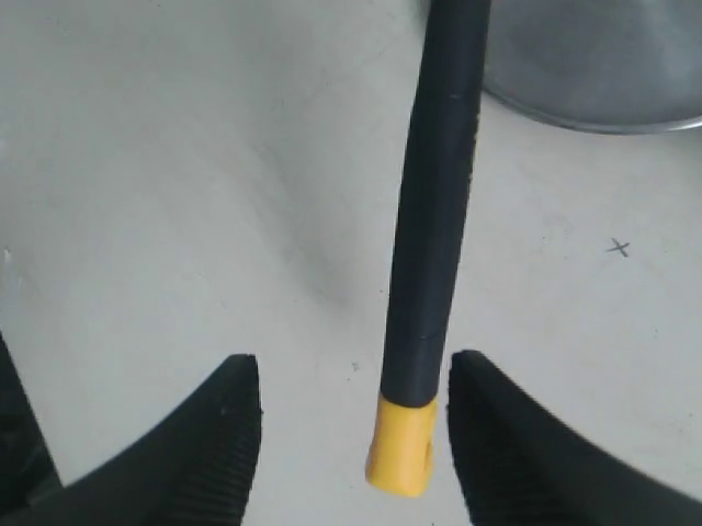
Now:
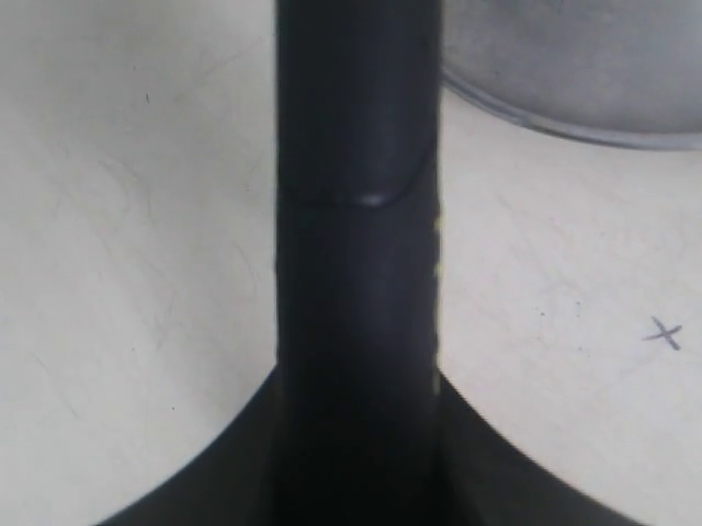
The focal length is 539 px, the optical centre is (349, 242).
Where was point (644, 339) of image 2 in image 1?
[606, 250]
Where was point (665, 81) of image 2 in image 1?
[626, 95]
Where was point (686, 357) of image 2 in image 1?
[632, 260]
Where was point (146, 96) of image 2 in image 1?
[283, 101]
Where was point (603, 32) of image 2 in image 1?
[591, 65]
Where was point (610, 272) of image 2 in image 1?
[588, 211]
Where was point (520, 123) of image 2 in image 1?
[535, 119]
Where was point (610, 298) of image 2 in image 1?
[587, 227]
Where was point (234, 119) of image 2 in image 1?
[345, 116]
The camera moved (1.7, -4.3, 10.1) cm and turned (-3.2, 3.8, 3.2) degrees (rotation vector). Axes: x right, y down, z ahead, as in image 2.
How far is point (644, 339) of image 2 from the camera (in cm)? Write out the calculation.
In image 1: (606, 250)
Lens distortion: small
Corrected for the turn = (606, 250) rotated by (3.2, -3.8, -3.2) degrees = (563, 207)
Shift in y = 207 − 339 = -132 px
Pixels from centre = 207 − 242 = -35 px
Depth = (focal length × move down − pixels from centre × move ahead) ÷ shift = (539 × (-4.3) − (-35) × 10.1) ÷ (-132) = (-2317.7 − (-353.5)) ÷ (-132) = -1964.2 ÷ (-132) = 14.9 cm
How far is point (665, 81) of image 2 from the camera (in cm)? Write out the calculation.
In image 1: (626, 95)
Lens distortion: small
Corrected for the turn = (626, 95) rotated by (3.2, -3.8, -3.2) degrees = (577, 53)
Shift in x = 577 − 665 = -88 px
Pixels from centre = 577 − 349 = 228 px
Depth = (focal length × move right − pixels from centre × move ahead) ÷ shift = (539 × 1.7 − 228 × 10.1) ÷ (-88) = (916.3 − 2302.8) ÷ (-88) = -1386.5 ÷ (-88) = 15.8 cm
